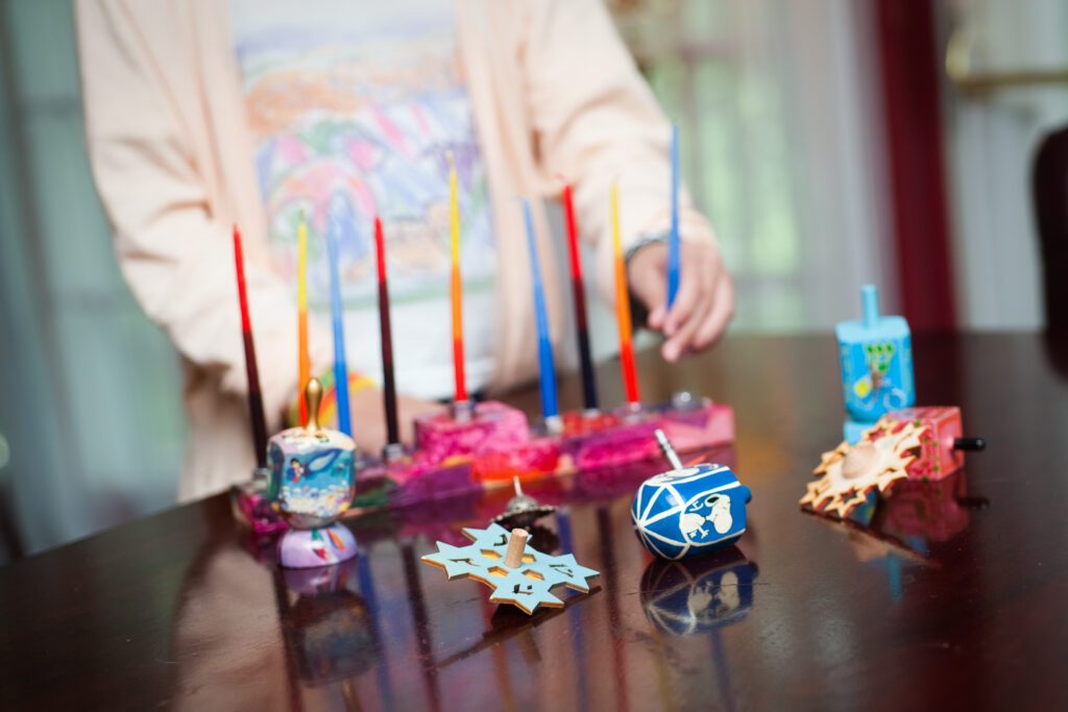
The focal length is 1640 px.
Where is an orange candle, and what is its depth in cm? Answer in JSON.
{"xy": [623, 304], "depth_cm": 91.7}
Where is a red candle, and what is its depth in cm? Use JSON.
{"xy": [251, 360], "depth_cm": 82.2}
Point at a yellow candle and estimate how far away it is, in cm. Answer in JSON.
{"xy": [456, 288], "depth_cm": 86.1}
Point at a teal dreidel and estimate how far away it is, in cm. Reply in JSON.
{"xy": [874, 365], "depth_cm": 85.1}
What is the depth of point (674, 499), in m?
0.71
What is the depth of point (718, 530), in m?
0.71
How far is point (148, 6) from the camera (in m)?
1.14
